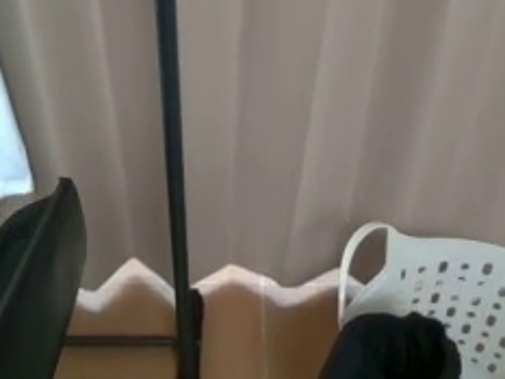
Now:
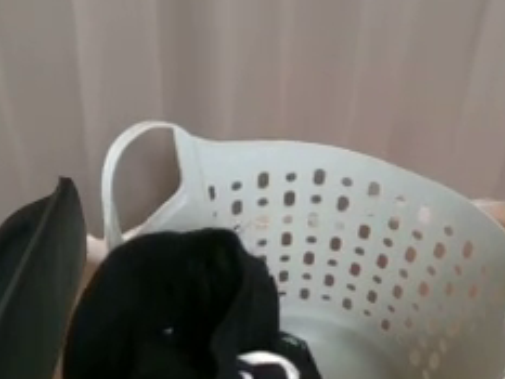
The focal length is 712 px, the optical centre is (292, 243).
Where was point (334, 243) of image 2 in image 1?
[490, 320]
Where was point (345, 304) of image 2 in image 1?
[490, 368]
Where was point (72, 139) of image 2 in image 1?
[281, 209]
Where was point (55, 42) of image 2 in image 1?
[287, 140]
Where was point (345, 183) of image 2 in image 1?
out of view
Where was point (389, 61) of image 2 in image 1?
out of view
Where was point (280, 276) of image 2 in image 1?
hidden
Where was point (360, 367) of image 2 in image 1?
out of view
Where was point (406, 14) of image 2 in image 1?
out of view
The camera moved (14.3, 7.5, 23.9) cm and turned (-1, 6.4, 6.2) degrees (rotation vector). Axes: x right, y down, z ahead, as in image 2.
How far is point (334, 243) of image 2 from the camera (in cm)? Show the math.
In image 1: (490, 320)
Lens distortion: small
With the camera's turn undone = (490, 320) rotated by (1, -6.4, -6.2) degrees = (413, 289)
Disparity in x = 413 - 334 = 79 px
Pixels from centre = 413 - 292 = 121 px
Depth = (focal length * move right - pixels from centre * move ahead) / disparity = (712 * 14.3 - 121 * 23.9) / 79 = (10181.6 - 2891.9) / 79 = 7289.7 / 79 = 92.3 cm
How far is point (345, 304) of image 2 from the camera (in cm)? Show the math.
In image 1: (490, 368)
Lens distortion: small
With the camera's turn undone = (490, 368) rotated by (1, -6.4, -6.2) degrees = (418, 335)
Disparity in x = 418 - 345 = 73 px
Pixels from centre = 418 - 292 = 126 px
Depth = (focal length * move right - pixels from centre * move ahead) / disparity = (712 * 14.3 - 126 * 23.9) / 73 = (10181.6 - 3011.4) / 73 = 7170.2 / 73 = 98.2 cm
